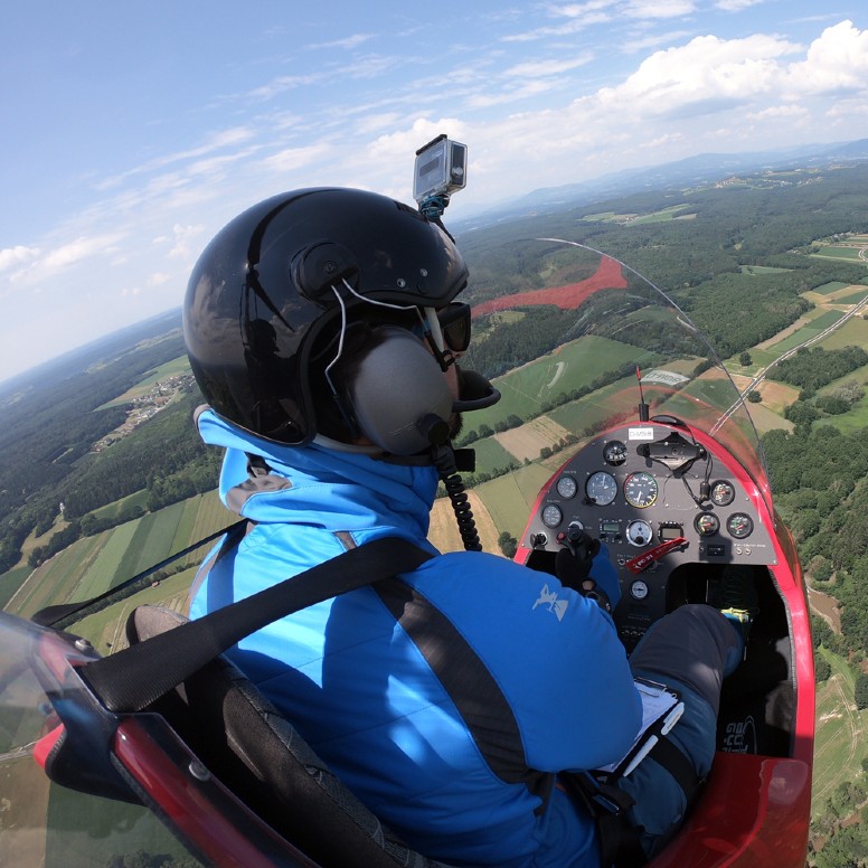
the black helmet at column 298, row 295 length estimate - 0.248 m
the black helmet at column 298, row 295 camera range - 0.655 m
breadth of the headset ear cup at column 398, row 393 - 0.091 m
grip width for the gopro camera at column 440, row 169 - 0.068 m
Euclidean distance the black helmet at column 298, row 295 to the gopro camera at column 440, row 169 - 0.300 m
